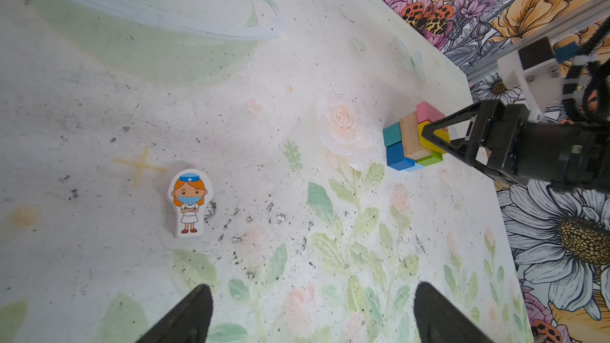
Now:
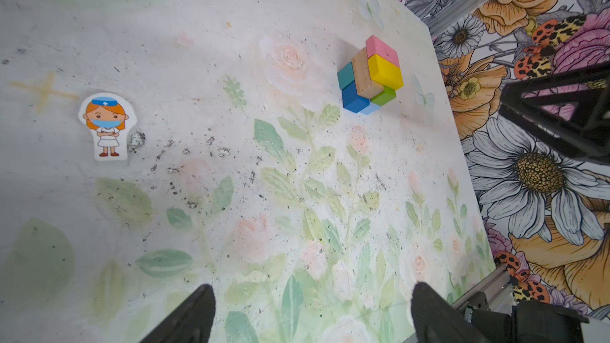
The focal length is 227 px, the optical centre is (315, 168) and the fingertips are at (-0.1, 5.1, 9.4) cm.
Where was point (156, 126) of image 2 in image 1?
[225, 195]
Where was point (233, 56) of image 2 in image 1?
[293, 119]
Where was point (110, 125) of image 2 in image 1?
[192, 201]
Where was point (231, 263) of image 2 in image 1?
[281, 337]
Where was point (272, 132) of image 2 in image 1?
[323, 195]
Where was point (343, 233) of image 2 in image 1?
[384, 302]
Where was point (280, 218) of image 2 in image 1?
[326, 287]
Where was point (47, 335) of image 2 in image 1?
out of view
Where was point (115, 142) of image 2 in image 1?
[195, 218]
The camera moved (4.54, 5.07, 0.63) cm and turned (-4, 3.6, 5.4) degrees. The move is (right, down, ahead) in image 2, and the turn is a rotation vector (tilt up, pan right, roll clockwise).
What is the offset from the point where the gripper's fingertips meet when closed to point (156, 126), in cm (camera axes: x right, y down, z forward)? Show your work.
In image 1: (225, 195)
Lens distortion: small, but non-square pixels can throw off triangulation
Depth by eye ≈ 19.8 cm
Right of the camera ≈ -13.8 cm
Down from the camera ≈ -3.4 cm
From the fingertips = (right, down, depth) − fingertips = (-13.8, -3.4, 19.8) − (-0.1, 5.1, 9.4) = (-13.7, -8.5, 10.4) cm
Between the fingers? no
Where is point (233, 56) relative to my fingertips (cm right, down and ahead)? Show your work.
In image 1: (293, 119)
Lens distortion: small, but non-square pixels can throw off triangulation
Depth by eye ≈ 26.4 cm
Right of the camera ≈ -9.5 cm
Down from the camera ≈ -12.2 cm
From the fingertips = (right, down, depth) − fingertips = (-9.5, -12.2, 26.4) − (-0.1, 5.1, 9.4) = (-9.4, -17.3, 17.0) cm
Between the fingers? no
